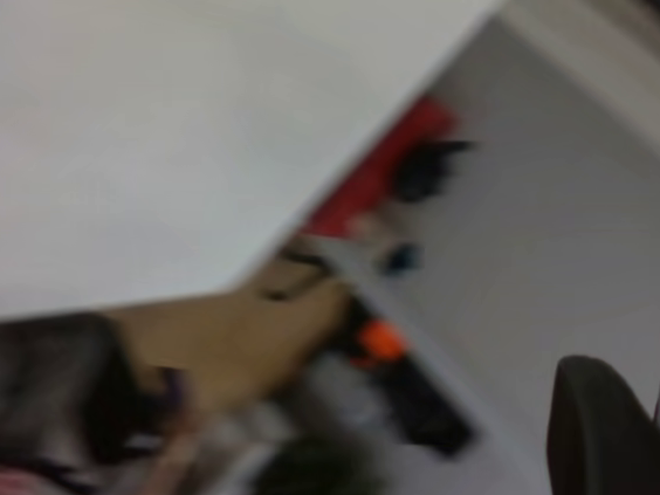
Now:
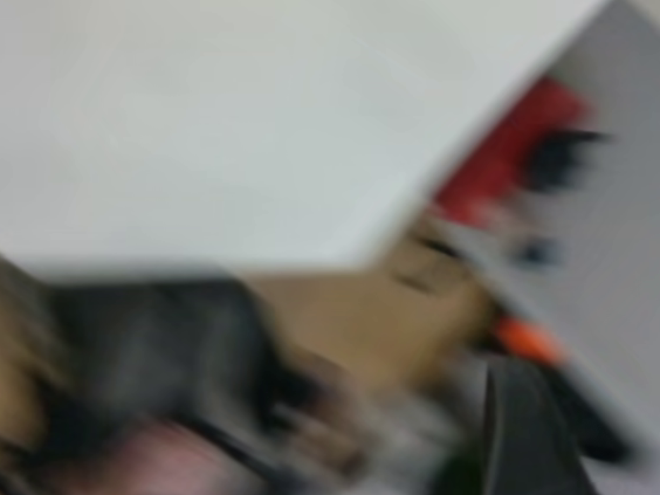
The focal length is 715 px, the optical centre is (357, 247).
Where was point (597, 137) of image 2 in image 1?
[467, 146]
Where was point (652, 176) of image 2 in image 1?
[517, 181]
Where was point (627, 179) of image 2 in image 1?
[495, 186]
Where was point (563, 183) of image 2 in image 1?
[432, 192]
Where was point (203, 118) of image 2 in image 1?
[81, 162]
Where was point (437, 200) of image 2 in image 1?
[313, 219]
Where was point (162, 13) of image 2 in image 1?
[31, 54]
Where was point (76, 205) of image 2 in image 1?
out of view
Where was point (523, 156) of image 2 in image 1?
[396, 170]
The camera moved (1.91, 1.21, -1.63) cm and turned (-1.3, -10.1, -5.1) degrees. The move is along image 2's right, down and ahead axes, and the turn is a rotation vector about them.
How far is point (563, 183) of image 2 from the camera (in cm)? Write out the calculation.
Same point in image 1: (432, 192)
Lens distortion: small
With the camera's turn undone = (432, 192) rotated by (1.3, 10.1, 5.1) degrees = (569, 186)
Disparity in x = 569 - 563 = 6 px, too small to triangulate
Depth by eye ≈ 149.5 cm
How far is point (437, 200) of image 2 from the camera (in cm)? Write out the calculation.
Same point in image 1: (313, 219)
Lens distortion: small
With the camera's turn undone = (313, 219) rotated by (1.3, 10.1, 5.1) degrees = (443, 204)
Disparity in x = 443 - 437 = 6 px, too small to triangulate
Depth by eye ≈ 161.8 cm
